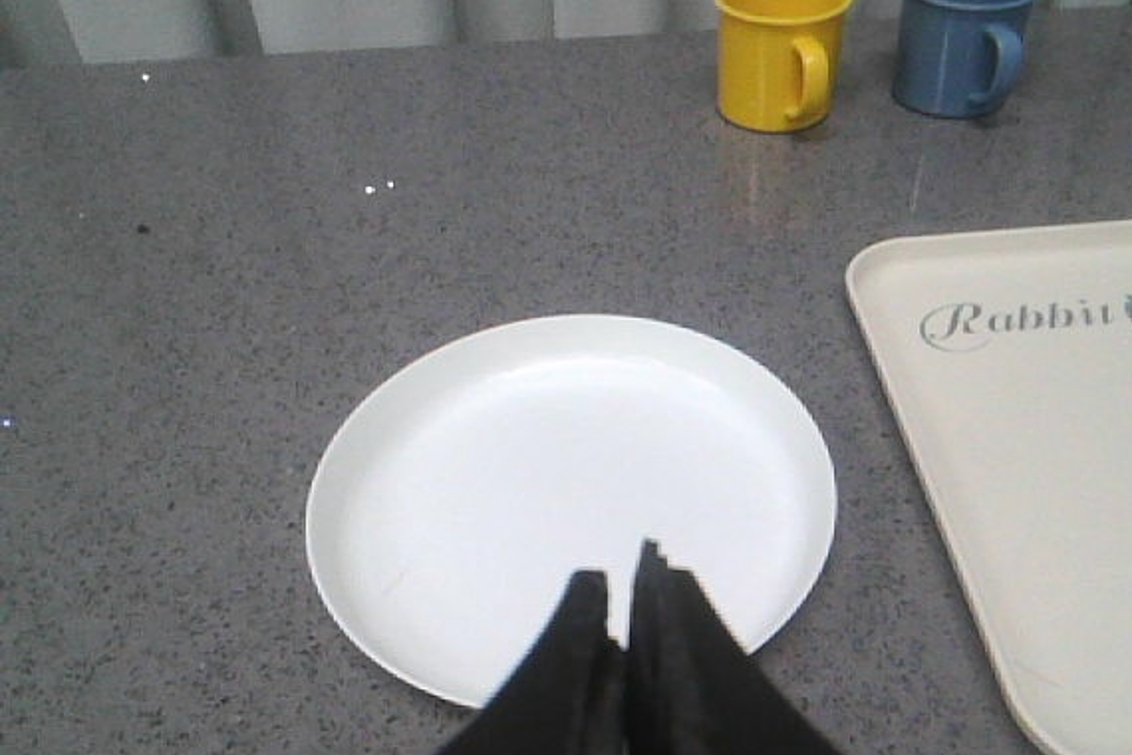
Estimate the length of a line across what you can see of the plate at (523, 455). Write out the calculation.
True span ≈ 18.3 cm
Edge pixels: (309, 552), (824, 446)
Apparent span = √((824 − 309)² + (552 − 446)²) = 526 px
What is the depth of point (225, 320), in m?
0.448
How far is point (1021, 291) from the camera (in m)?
0.437
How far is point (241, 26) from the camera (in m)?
0.651
